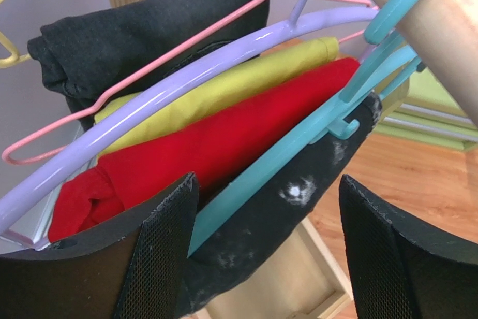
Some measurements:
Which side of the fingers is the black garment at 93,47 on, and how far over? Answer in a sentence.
Compared with the fingertips, the black garment at 93,47 sits off to the side by 13.9 centimeters left.
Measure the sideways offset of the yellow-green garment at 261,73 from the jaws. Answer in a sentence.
The side offset from the fingertips to the yellow-green garment at 261,73 works out to 0.8 centimeters left.
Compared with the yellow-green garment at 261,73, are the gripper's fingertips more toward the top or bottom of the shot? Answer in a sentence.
The gripper's fingertips are closer to the bottom edge than the yellow-green garment at 261,73.
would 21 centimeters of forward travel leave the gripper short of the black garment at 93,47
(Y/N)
N
